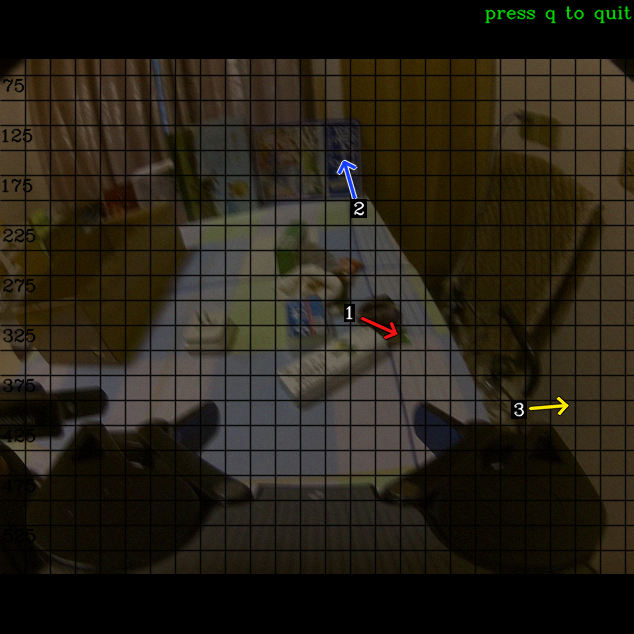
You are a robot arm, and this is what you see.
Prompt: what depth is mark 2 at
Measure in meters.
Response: approximately 0.685 m

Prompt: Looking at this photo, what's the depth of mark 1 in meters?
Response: approximately 0.365 m

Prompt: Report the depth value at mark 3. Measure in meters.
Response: approximately 0.581 m

